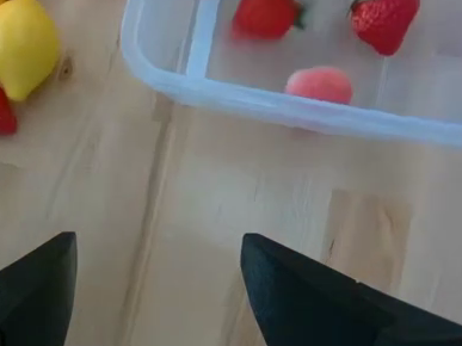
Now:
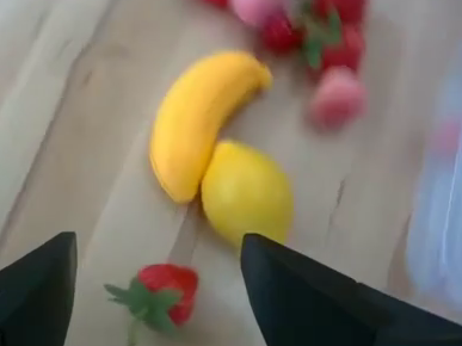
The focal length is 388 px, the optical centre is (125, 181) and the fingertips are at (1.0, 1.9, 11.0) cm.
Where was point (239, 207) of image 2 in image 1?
[6, 51]
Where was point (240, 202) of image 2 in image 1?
[6, 45]
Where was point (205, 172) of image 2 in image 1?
out of view
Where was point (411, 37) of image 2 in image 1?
out of view
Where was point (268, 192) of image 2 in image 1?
[30, 37]
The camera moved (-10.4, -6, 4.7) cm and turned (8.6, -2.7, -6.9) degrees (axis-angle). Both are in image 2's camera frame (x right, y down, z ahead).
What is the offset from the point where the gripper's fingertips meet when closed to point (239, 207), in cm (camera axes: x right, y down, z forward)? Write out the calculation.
Match in image 1: (6, 51)
Lens distortion: small
With the camera's turn undone = (6, 51) rotated by (-8.6, 2.7, 6.9) degrees = (42, 103)
Shift in x = 42 − 239 = -197 px
Pixels from centre = 42 − 125 = -83 px
Depth = (focal length × move right − pixels from centre × move ahead) ÷ shift = (388 × (-10.4) − (-83) × 4.7) ÷ (-197) = (-4035.2 − (-390.1)) ÷ (-197) = -3645.1 ÷ (-197) = 18.5 cm
Right of the camera = (x − centre x) × depth ÷ focal length = (239 − 125) × 18.5 ÷ 388 = 5.4 cm
Down from the camera = (y − centre y) × depth ÷ focal length = (207 − 181) × 18.5 ÷ 388 = 1.2 cm
Offset = (right, down, depth) − fingertips = (5.4, 1.2, 18.5) − (1.0, 1.9, 11.0) = (4.4, -0.7, 7.5) cm
Between the fingers? no
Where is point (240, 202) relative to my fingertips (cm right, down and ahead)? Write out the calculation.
Match in image 1: (6, 45)
Lens distortion: small
With the camera's turn undone = (6, 45) rotated by (-8.6, 2.7, 6.9) degrees = (43, 97)
Shift in x = 43 − 240 = -197 px
Pixels from centre = 43 − 125 = -82 px
Depth = (focal length × move right − pixels from centre × move ahead) ÷ shift = (388 × (-10.4) − (-82) × 4.7) ÷ (-197) = (-4035.2 − (-385.4)) ÷ (-197) = -3649.8 ÷ (-197) = 18.5 cm
Right of the camera = (x − centre x) × depth ÷ focal length = (240 − 125) × 18.5 ÷ 388 = 5.5 cm
Down from the camera = (y − centre y) × depth ÷ focal length = (202 − 181) × 18.5 ÷ 388 = 1.0 cm
Offset = (right, down, depth) − fingertips = (5.5, 1.0, 18.5) − (1.0, 1.9, 11.0) = (4.5, -0.9, 7.5) cm
Between the fingers? no
